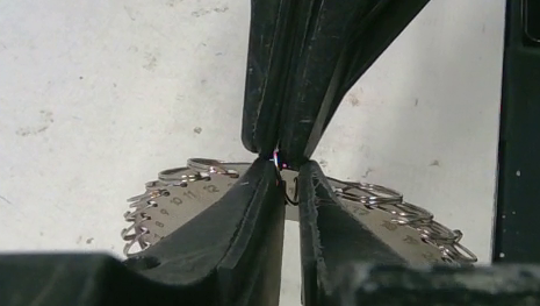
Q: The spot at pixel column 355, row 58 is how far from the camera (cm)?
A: About 13.9 cm
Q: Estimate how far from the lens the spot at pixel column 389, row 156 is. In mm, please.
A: About 318 mm
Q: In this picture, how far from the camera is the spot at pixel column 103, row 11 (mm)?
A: About 416 mm
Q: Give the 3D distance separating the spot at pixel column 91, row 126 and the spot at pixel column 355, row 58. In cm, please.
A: About 25.5 cm
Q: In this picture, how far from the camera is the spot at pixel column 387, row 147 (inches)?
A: About 12.7 in
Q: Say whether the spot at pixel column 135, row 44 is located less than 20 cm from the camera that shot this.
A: No
